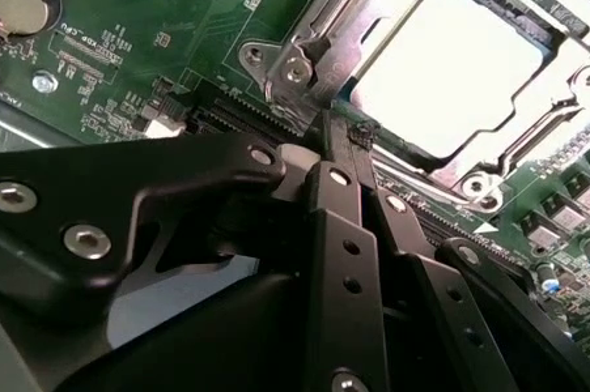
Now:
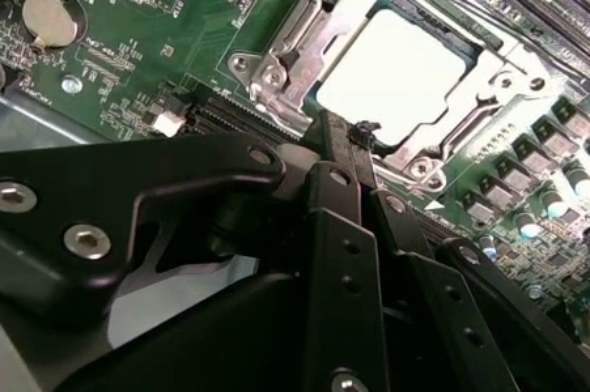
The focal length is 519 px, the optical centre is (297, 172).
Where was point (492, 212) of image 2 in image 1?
[558, 237]
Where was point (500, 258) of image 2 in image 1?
[561, 289]
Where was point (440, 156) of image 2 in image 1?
[498, 170]
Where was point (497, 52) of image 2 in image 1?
[582, 41]
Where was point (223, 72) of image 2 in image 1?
[231, 66]
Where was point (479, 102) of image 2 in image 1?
[554, 104]
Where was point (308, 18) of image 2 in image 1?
out of view
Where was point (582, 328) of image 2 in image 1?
out of view
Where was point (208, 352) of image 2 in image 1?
on the gripper
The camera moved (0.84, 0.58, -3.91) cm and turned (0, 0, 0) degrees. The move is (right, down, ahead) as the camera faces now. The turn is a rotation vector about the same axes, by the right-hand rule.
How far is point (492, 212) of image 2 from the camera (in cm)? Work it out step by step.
Match in image 1: (558, 237)
Lens distortion: small
With the camera's turn undone = (558, 237) rotated by (0, 0, 0) degrees = (558, 237)
Parallax in x = 558 - 492 = 66 px
Pixels from centre = 558 - 297 = 261 px
Depth = (focal length * move right - pixels from centre * move ahead) / parallax = (519 * 0.84 - 261 * (-3.91)) / 66 = (435.96 - (-1020.51)) / 66 = 1456.47 / 66 = 22.1 cm
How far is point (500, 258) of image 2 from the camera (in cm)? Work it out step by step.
Match in image 1: (561, 289)
Lens distortion: small
With the camera's turn undone = (561, 289) rotated by (0, 0, 0) degrees = (561, 289)
Parallax in x = 561 - 500 = 61 px
Pixels from centre = 561 - 297 = 264 px
Depth = (focal length * move right - pixels from centre * move ahead) / parallax = (519 * 0.84 - 264 * (-3.91)) / 61 = (435.96 - (-1032.24)) / 61 = 1468.2 / 61 = 24.1 cm
